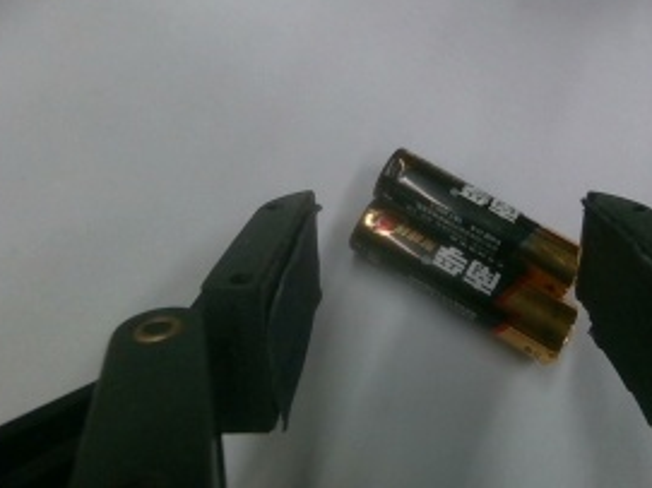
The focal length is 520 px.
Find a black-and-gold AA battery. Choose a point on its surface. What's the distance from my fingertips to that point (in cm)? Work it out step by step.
Where the fingertips would meet: at (441, 234), depth: about 11.4 cm
Black-and-gold AA battery: at (501, 296), depth: about 10.9 cm
Forward = object depth - fingertip depth = 10.9 - 11.4 = -0.5 cm
Right of the fingertips: about 1.2 cm
Down from the fingertips: about 1.3 cm
Distance = sqrt(forward^2 + right^2 + down^2) = sqrt((-0.5)^2 + 1.2^2 + 1.3^2) = 1.8 cm
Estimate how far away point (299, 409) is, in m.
0.10
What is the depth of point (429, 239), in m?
0.11
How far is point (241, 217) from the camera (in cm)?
12.4
